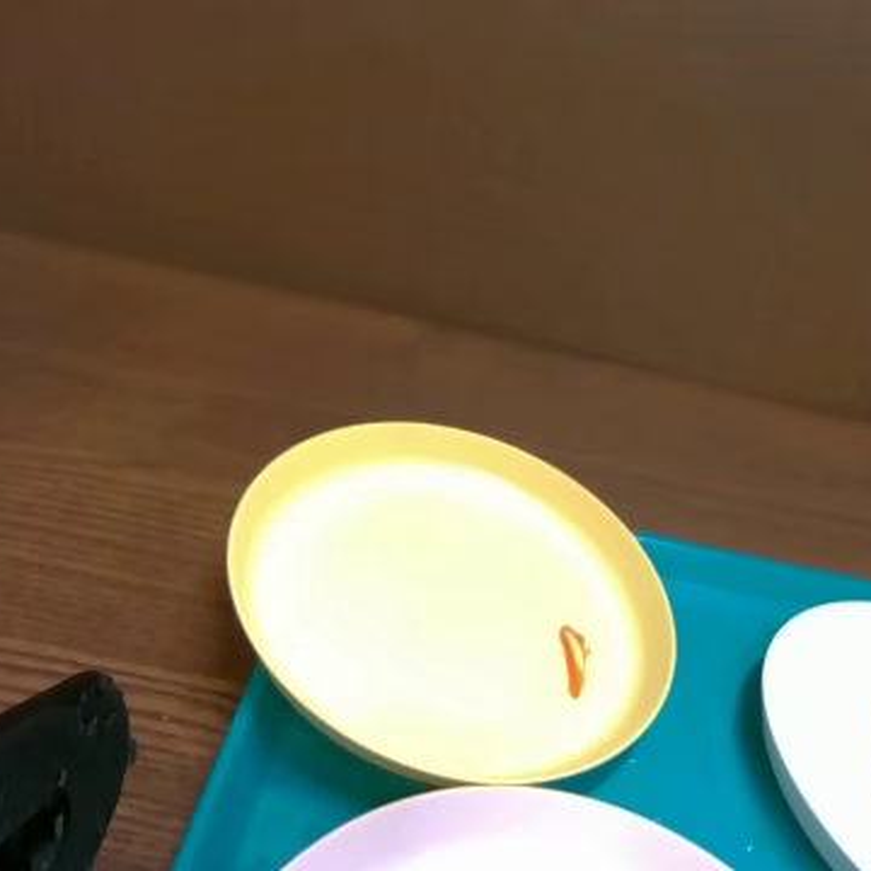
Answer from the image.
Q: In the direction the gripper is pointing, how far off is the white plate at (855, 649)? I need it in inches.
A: approximately 8.4 inches
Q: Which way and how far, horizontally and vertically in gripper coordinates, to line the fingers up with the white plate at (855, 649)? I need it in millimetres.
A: 162 millimetres to the right, then 176 millimetres down
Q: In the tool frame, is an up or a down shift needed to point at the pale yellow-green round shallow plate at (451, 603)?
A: down
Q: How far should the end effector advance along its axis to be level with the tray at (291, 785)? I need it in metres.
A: approximately 0.110 metres
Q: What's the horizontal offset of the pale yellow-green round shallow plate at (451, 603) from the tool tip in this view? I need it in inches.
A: 0.9 inches to the left
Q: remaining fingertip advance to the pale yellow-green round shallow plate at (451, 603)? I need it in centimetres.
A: approximately 19.9 centimetres
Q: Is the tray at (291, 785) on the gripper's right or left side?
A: left
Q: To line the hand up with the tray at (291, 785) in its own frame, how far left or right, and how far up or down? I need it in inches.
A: 2.8 inches to the left, then 5.7 inches down
